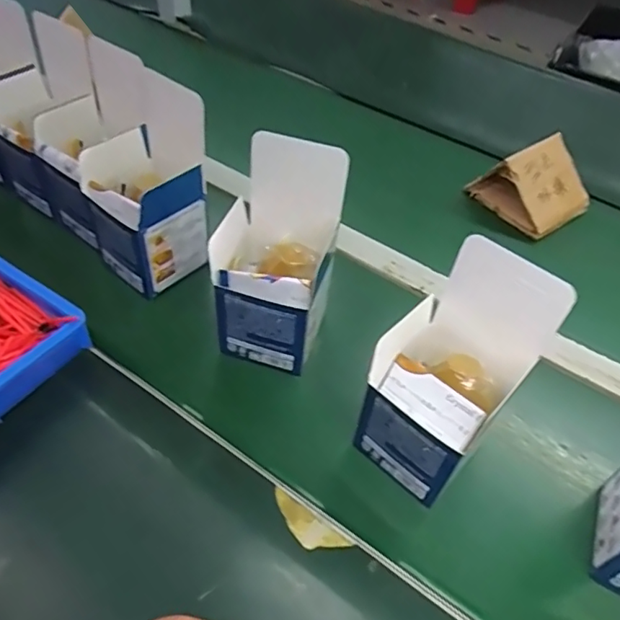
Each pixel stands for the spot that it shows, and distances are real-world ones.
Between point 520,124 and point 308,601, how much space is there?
0.88 m

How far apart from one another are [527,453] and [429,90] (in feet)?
2.31

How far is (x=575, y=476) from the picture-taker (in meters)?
0.45

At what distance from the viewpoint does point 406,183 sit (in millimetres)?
705

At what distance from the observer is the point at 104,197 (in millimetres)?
498

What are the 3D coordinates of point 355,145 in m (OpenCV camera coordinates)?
(0.060, -0.219, 0.723)

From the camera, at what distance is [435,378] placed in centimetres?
39.6

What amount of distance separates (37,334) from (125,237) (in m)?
0.12

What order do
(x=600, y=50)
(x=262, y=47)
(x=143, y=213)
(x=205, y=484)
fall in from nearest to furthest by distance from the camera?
(x=205, y=484) → (x=143, y=213) → (x=262, y=47) → (x=600, y=50)

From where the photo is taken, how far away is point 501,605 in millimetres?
426

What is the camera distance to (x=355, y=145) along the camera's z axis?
2.371 feet

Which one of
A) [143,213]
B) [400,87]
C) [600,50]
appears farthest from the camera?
[600,50]

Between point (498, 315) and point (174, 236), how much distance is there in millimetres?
307

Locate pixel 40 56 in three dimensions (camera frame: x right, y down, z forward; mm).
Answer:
(-294, -276, 594)

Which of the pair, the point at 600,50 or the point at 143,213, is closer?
the point at 143,213

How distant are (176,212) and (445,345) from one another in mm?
271

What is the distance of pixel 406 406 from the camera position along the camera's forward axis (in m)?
0.41

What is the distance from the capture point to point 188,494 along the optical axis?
41.0cm

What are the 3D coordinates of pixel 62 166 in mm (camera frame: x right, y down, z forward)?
(-243, -141, 534)

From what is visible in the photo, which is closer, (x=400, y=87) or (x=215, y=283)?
(x=215, y=283)

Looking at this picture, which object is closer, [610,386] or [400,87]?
[610,386]

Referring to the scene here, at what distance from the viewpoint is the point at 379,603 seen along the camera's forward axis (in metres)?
0.37

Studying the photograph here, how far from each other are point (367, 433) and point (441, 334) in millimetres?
99
